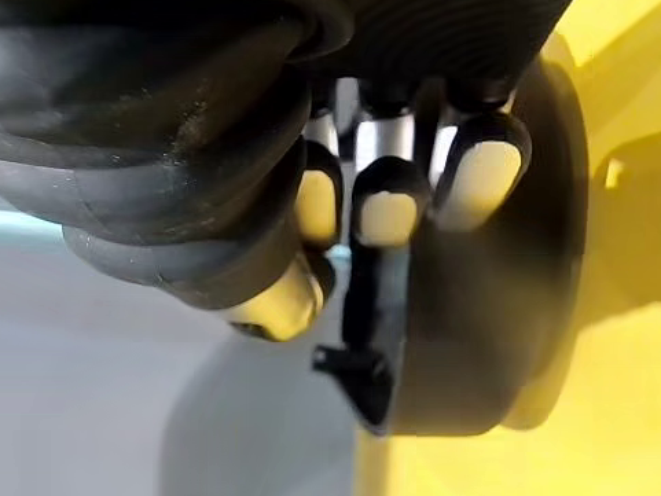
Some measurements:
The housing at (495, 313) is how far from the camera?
Approx. 14.8 cm.
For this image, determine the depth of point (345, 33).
Approx. 6.3 cm.
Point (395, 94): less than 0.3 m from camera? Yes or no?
Yes.
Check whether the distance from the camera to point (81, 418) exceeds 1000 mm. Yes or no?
No.
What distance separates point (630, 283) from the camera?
Approx. 14.0 cm.
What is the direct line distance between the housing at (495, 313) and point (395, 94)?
Approx. 8.3 cm.
